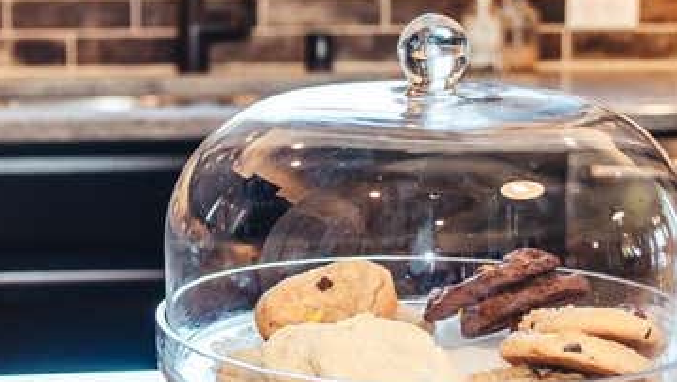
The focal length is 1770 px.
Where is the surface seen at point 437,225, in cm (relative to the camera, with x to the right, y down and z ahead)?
(7, 2, 122)

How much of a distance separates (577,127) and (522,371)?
10.0 inches

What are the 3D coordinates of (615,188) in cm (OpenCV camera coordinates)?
(19, 0, 125)

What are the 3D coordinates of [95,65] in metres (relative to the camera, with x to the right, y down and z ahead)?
(-0.46, -0.24, 3.35)

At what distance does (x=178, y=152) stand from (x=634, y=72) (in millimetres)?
1095

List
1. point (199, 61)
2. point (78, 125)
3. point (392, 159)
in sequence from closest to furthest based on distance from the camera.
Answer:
point (392, 159) < point (78, 125) < point (199, 61)

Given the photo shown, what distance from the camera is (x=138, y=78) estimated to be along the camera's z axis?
10.9 feet

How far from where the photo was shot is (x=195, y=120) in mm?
2701

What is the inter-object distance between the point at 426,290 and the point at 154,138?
154 centimetres

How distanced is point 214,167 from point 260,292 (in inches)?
4.0

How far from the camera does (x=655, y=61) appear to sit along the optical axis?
352 cm

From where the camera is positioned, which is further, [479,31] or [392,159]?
[479,31]

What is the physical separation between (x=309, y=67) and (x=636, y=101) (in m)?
0.73

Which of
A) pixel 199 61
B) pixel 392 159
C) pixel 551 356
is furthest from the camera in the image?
pixel 199 61

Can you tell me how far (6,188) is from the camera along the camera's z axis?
2.68 m

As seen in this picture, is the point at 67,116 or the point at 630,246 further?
the point at 67,116

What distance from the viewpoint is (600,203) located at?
126cm

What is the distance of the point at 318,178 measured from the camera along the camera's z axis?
1.22 m

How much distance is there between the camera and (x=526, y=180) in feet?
4.07

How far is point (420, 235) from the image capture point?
1.23 metres

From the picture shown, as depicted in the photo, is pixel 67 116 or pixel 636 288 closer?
pixel 636 288

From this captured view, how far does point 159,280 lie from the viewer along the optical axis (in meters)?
2.71

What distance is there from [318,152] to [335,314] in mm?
151
